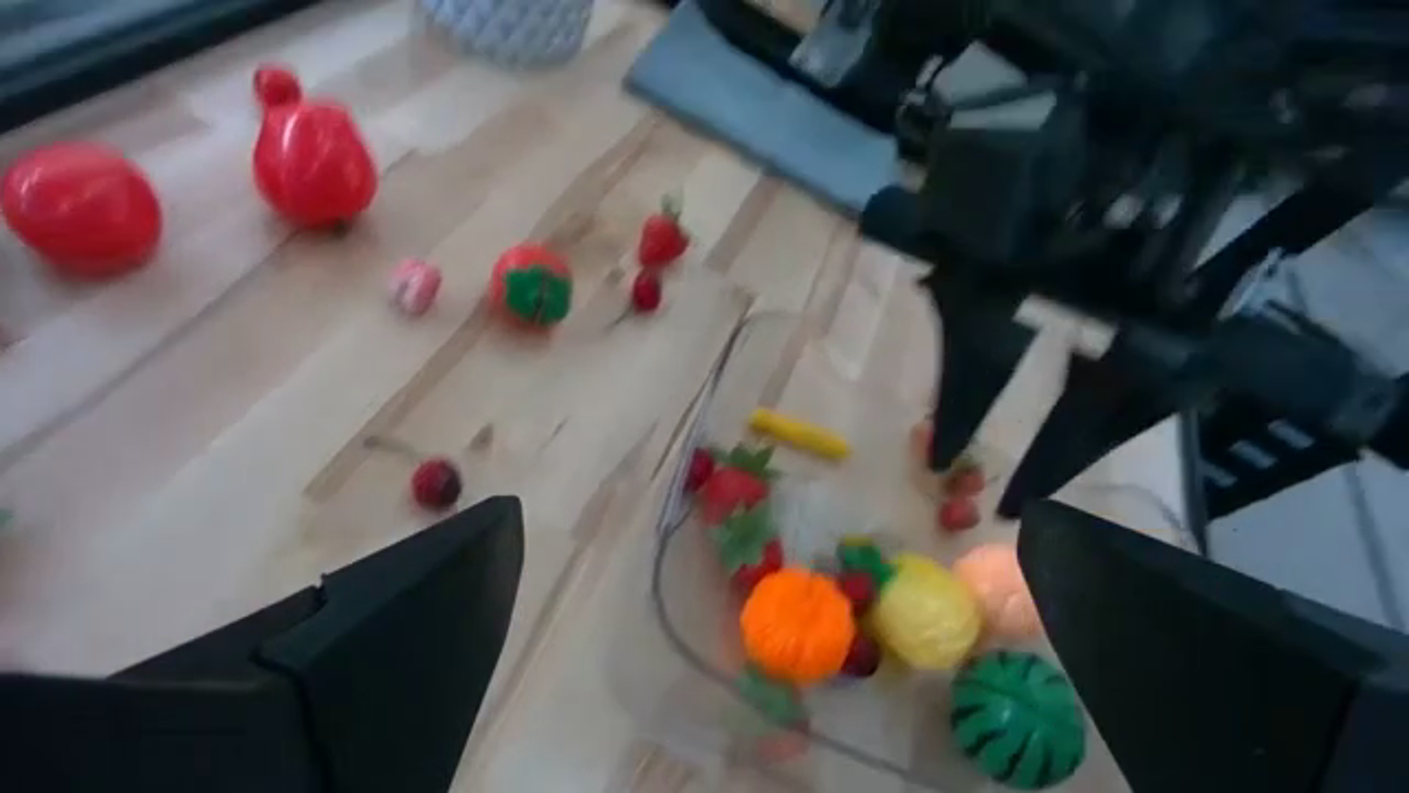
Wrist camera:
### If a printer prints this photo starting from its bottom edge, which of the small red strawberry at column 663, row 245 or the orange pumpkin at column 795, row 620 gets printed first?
the orange pumpkin

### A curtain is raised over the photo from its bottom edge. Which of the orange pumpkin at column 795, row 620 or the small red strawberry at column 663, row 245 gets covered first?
the orange pumpkin

